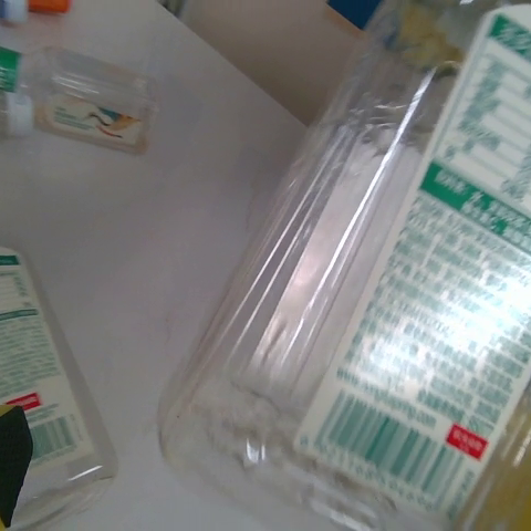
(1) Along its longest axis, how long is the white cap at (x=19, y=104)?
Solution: 1.2 inches
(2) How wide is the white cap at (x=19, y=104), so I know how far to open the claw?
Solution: 0.7 inches
